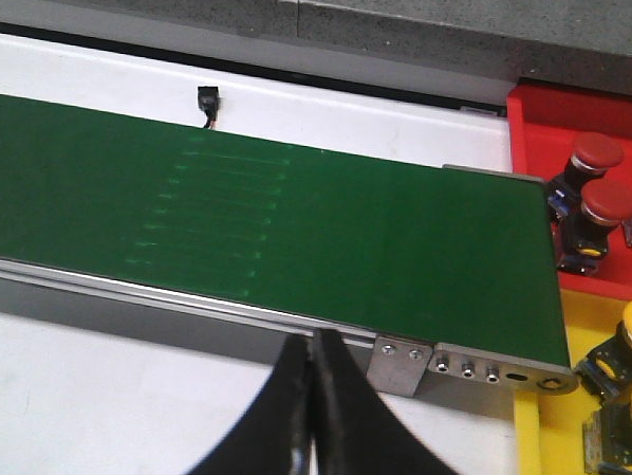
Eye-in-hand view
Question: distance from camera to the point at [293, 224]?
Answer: 0.350 m

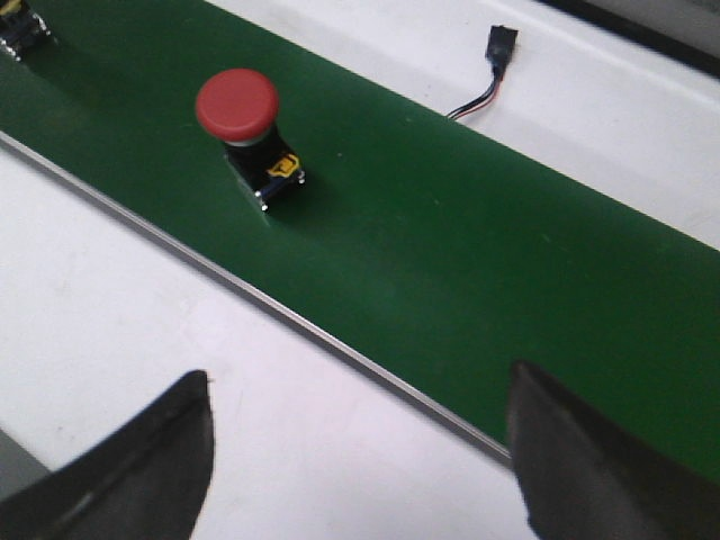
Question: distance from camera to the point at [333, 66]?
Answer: 0.345 m

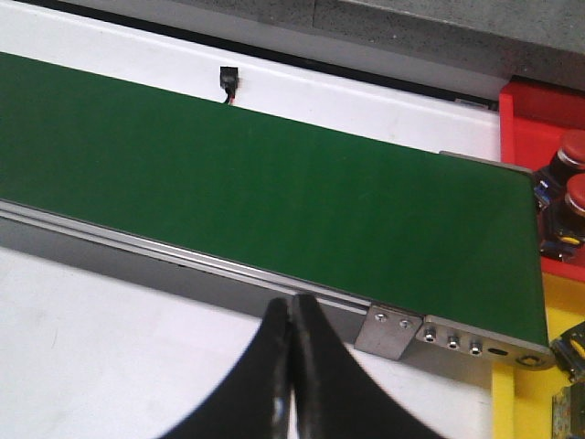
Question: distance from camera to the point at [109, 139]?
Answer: 0.356 m

